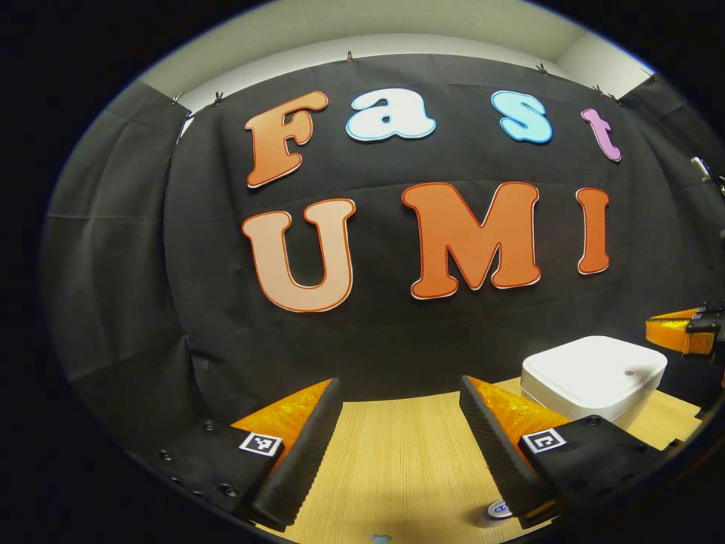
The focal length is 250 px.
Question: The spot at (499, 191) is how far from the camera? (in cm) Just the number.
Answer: 50.5

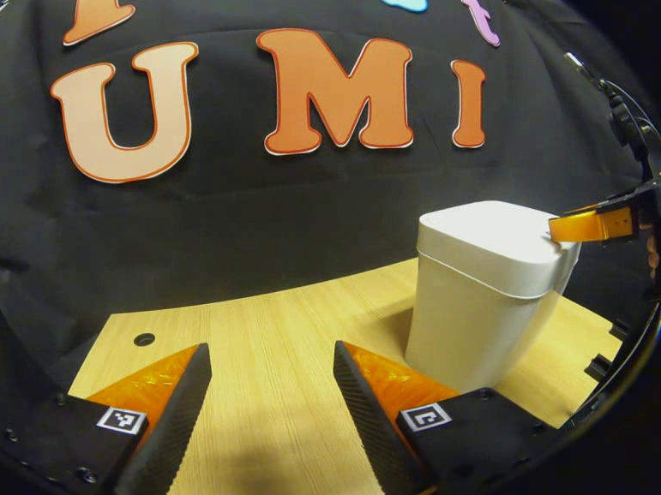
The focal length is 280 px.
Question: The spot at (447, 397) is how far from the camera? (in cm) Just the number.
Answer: 8.8

